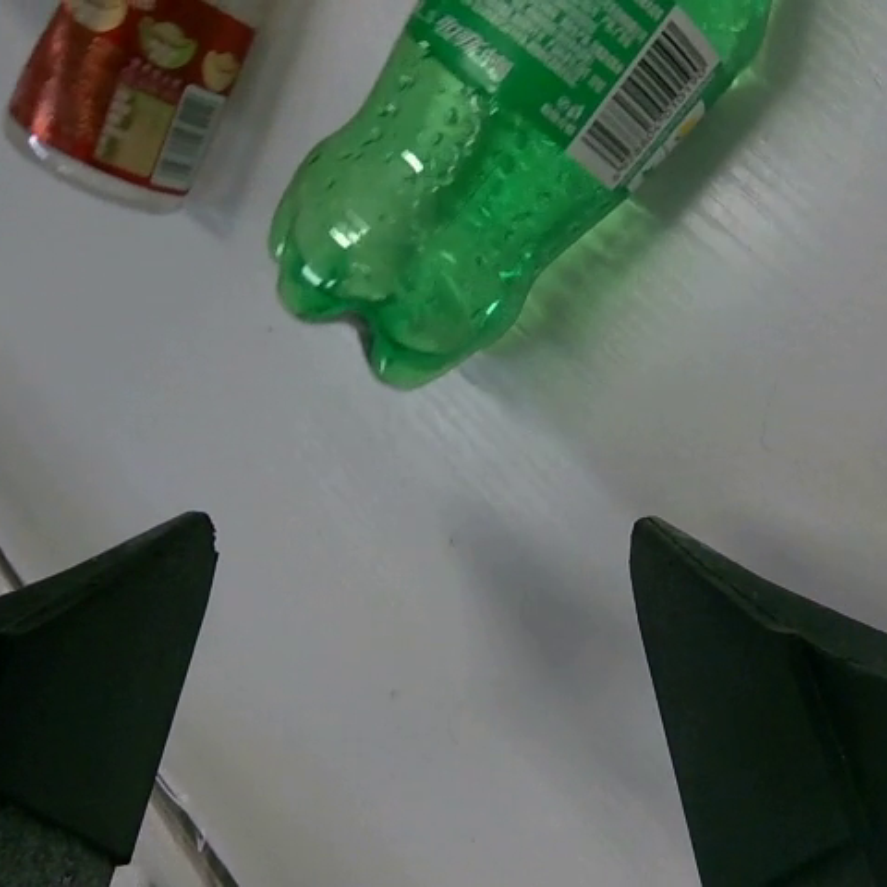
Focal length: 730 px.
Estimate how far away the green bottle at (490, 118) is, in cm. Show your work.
Physical size: about 5.5 cm
Edges: (403, 38), (599, 217)
Apparent size = sqrt((599 - 403)^2 + (217 - 38)^2) = 265 px
Depth = focal length * physical size / apparent size = 730 * 5.5 / 265 = 15.2 cm
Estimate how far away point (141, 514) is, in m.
0.292
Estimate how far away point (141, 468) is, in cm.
28.7
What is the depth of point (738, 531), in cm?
18.2
